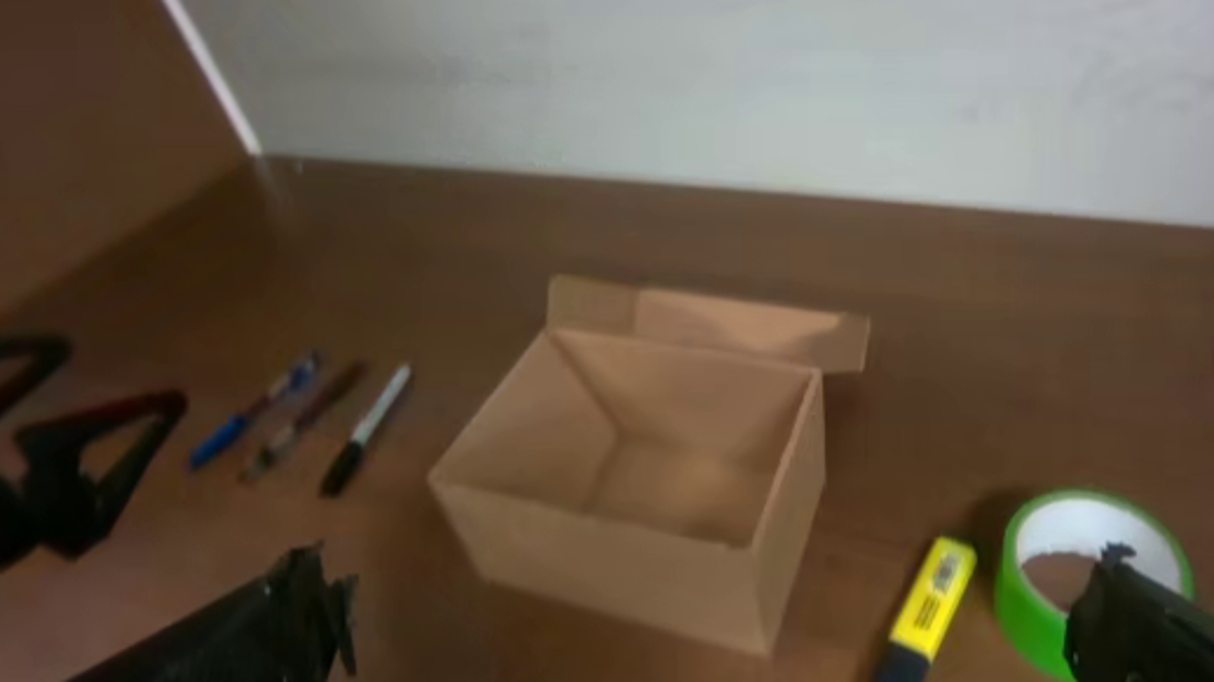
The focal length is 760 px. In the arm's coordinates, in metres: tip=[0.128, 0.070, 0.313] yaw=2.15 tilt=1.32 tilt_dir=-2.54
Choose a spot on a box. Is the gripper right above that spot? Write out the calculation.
Box: pixel (629, 474)
Where the gripper would land: below the image
Offset right in the image ≈ -0.093 m
Offset up in the image ≈ 0.294 m
Image right, in the arm's axes = (cos(yaw), sin(yaw)) = (cos(2.15), sin(2.15)) = (-0.547, 0.837)
Image up, in the arm's axes = (-sin(yaw), cos(yaw)) = (-0.837, -0.547)
Move = offset right * image right + offset up * image up = -0.093 * (-0.547, 0.837) + 0.294 * (-0.837, -0.547) = (-0.195, -0.239) m
Target = tip + move = (0.128, 0.070) + (-0.195, -0.239) = (-0.067, -0.169) m
Distance to move = sqrt((-0.195)^2 + (-0.239)^2) = 0.308 m
Lined up (within 0.02 m)? 0.308 >= 0.02, so no
